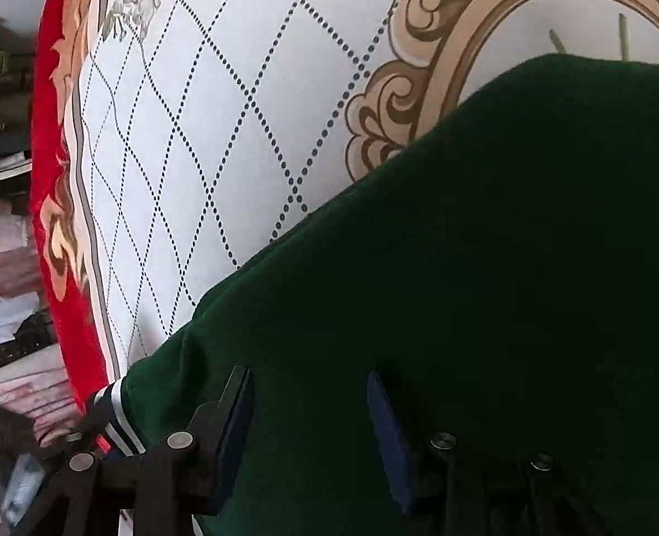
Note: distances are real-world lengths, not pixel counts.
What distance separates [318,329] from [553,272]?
3.48 inches

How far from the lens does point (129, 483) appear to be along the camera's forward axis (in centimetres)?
5.9

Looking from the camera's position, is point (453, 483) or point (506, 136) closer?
point (453, 483)

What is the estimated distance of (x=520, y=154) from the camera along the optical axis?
3.81 inches

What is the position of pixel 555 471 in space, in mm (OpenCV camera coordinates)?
(58, 50, 60)

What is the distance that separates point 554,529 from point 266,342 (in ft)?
0.403

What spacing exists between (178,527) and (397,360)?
89 millimetres

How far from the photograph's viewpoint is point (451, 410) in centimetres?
10.7

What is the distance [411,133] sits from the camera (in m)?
0.132

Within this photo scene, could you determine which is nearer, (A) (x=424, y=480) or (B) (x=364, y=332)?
(A) (x=424, y=480)

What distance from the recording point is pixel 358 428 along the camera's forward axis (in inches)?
4.71

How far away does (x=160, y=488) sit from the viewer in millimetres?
55

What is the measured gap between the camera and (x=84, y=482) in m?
0.052

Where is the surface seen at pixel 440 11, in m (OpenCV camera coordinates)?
(0.050, -0.114, 0.112)

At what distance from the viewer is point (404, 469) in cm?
7.0

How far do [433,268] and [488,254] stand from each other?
0.020 meters

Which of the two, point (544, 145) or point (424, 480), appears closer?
point (424, 480)

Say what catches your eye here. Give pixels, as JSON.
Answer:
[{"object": "striped hem", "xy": [117, 422]}]
